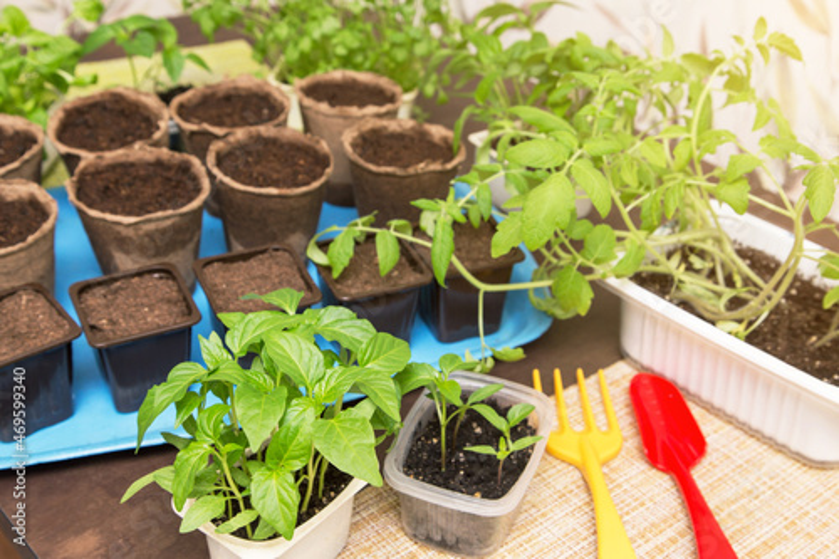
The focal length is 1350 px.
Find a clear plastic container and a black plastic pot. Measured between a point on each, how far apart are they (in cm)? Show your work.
Clear plastic container: at (457, 507), depth ≈ 69.4 cm
Black plastic pot: at (140, 348), depth ≈ 78.1 cm
Offset across the image ≈ 19.6 cm
Depth offset = 78.1 − 69.4 = 8.7 cm
Distance = √(offset across the image² + depth offset²) = √(19.6² + 8.7²) = 21.4 cm
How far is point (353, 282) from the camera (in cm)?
83.9
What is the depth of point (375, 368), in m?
0.67
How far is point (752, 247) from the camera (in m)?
0.88
